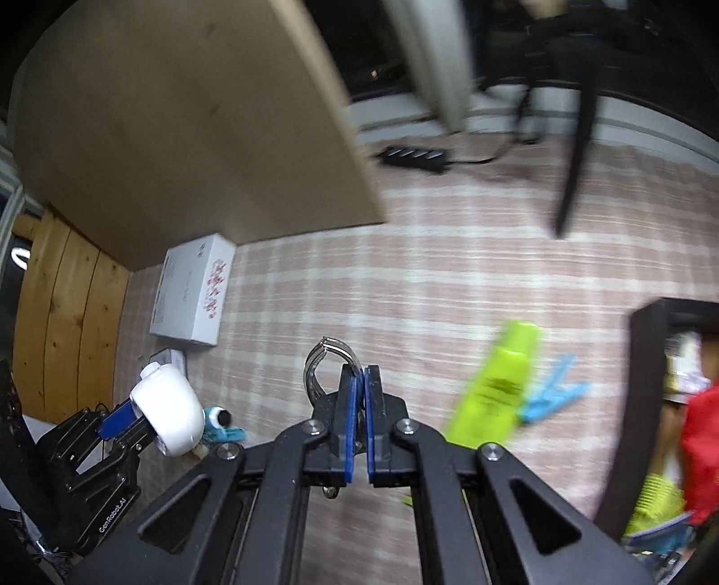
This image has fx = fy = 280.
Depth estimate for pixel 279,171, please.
200mm from the camera.

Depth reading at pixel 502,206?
It's about 202mm away.

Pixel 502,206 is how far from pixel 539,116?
Roughly 129mm in a straight line.

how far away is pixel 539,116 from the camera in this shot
About 192mm.

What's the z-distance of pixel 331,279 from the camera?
Depth: 246mm.

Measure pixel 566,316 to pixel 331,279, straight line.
I get 199mm.

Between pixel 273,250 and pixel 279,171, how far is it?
Looks like 103mm.

